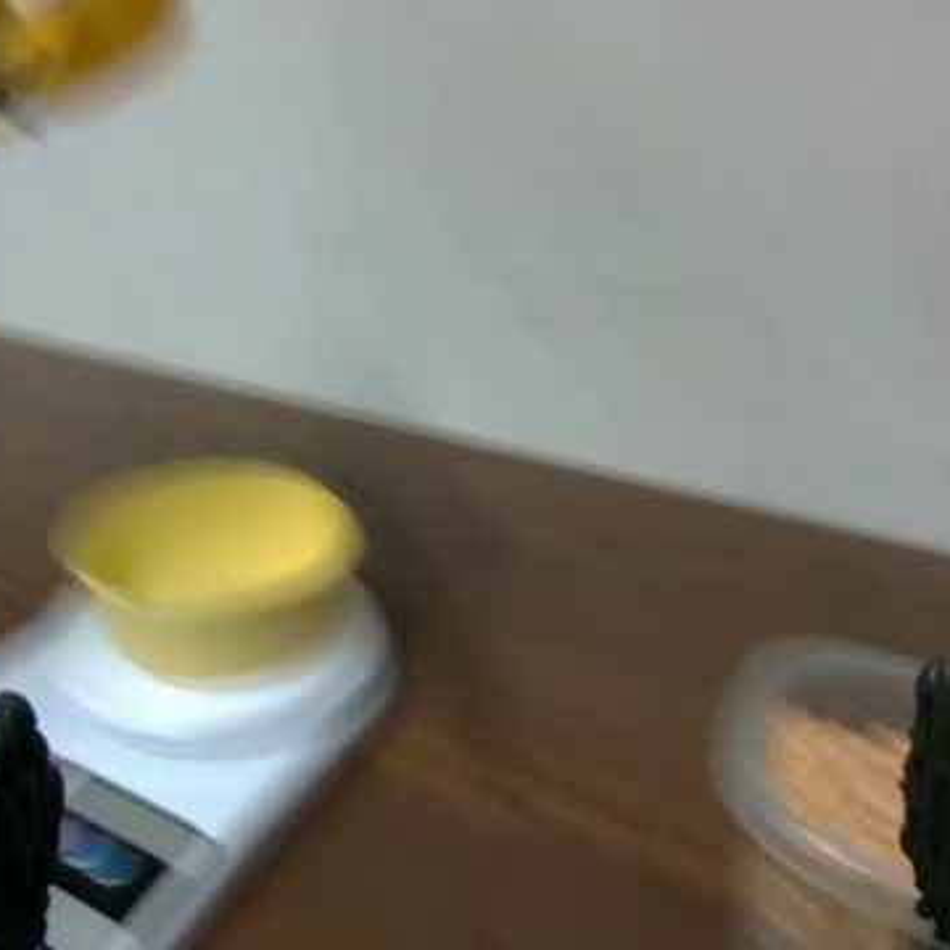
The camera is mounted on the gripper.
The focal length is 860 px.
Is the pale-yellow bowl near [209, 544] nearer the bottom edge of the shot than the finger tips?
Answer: no
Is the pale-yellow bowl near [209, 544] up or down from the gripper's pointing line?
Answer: down
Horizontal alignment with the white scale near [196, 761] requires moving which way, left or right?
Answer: left
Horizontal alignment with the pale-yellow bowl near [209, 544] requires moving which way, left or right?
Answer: left
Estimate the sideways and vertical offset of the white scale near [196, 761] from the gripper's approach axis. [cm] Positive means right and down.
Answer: (-10, 17)
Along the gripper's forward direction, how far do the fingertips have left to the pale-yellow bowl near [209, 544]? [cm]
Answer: 29
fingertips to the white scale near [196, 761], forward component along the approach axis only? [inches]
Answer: 7
